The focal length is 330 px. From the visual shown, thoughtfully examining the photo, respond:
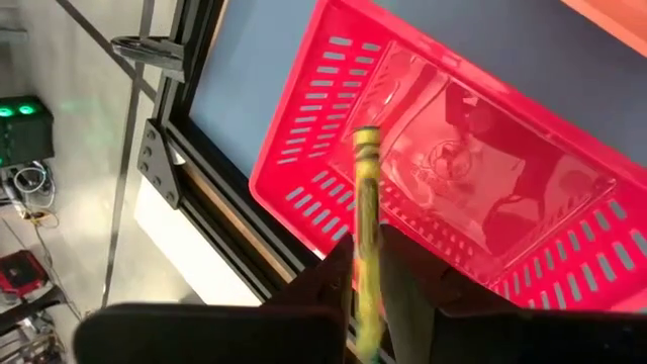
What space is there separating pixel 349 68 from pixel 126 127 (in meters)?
2.180

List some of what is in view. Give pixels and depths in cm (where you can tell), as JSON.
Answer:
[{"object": "yellow crayon", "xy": [365, 218]}, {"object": "red tray", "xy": [425, 173], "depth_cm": 18.9}]

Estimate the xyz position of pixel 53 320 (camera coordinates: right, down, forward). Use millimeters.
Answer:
(-2928, 1445, 3474)

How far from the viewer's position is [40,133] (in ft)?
8.227

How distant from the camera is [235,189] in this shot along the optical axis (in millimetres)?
263

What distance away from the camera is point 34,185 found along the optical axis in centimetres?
289.2

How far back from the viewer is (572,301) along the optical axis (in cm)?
13.5

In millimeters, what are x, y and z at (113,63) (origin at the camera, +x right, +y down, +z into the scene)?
(-1180, -678, 1801)

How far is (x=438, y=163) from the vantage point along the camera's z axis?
0.183 meters

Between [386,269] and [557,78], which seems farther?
[557,78]

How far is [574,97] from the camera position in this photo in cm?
14.2

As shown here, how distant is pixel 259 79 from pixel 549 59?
0.562 ft

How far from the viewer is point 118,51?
245 millimetres

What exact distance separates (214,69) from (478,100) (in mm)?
190

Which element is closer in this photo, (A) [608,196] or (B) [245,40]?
(A) [608,196]

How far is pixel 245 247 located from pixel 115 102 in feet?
6.861

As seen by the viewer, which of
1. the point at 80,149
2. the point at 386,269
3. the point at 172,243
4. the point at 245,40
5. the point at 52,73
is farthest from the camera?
the point at 80,149

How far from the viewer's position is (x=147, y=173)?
314mm
